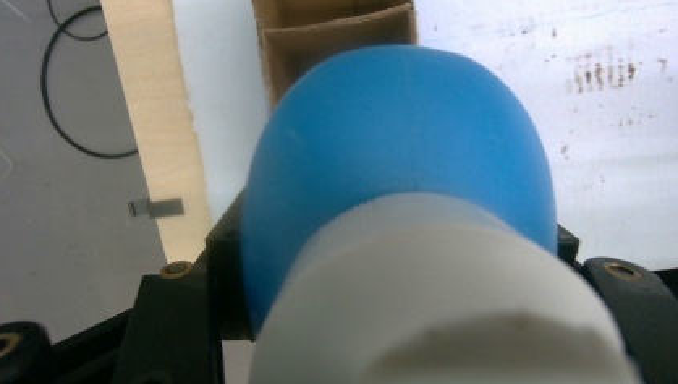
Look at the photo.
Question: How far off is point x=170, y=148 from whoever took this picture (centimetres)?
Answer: around 40.0 centimetres

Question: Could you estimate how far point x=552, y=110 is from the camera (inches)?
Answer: around 15.1 inches

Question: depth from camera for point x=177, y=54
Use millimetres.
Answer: around 378 millimetres

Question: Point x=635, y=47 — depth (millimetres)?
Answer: around 369 millimetres

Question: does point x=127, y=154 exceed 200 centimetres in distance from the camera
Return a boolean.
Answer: false

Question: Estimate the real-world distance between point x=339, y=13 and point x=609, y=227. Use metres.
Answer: around 0.395 metres

